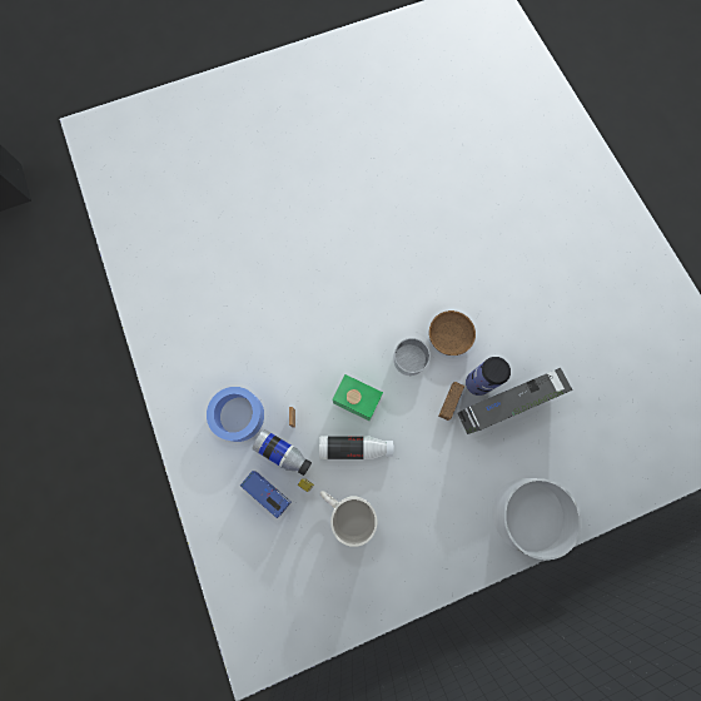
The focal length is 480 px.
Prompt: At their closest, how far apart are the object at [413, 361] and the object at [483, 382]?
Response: roughly 8.6 centimetres

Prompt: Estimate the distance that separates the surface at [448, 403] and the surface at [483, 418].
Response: roughly 9.3 centimetres

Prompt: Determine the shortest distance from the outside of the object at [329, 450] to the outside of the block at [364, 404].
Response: roughly 3.2 centimetres

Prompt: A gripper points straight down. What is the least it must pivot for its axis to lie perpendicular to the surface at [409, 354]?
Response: roughly 0 degrees

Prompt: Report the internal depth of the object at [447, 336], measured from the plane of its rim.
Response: roughly 2.3 centimetres

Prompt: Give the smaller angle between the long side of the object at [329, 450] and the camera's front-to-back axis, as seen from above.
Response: roughly 90 degrees

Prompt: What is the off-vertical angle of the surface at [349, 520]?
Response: roughly 90 degrees

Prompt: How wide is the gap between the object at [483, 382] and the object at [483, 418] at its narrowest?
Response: roughly 1.3 centimetres

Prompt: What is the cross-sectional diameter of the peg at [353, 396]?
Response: roughly 2.8 centimetres

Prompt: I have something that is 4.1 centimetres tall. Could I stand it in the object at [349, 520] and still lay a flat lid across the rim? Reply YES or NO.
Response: YES

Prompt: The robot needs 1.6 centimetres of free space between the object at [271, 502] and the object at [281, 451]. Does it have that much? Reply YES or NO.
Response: YES

